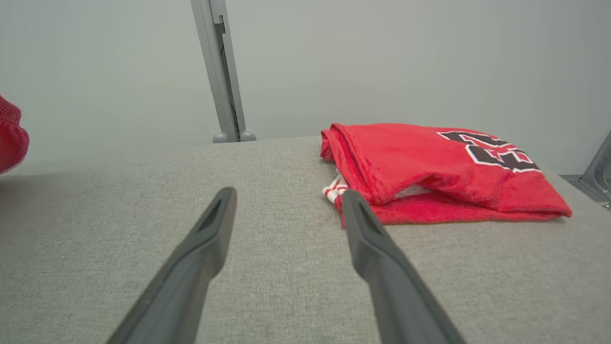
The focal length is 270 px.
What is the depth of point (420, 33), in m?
0.549
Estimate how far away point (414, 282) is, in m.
0.070
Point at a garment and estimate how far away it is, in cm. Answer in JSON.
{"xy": [432, 174], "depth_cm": 21.9}
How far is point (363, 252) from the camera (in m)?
0.084
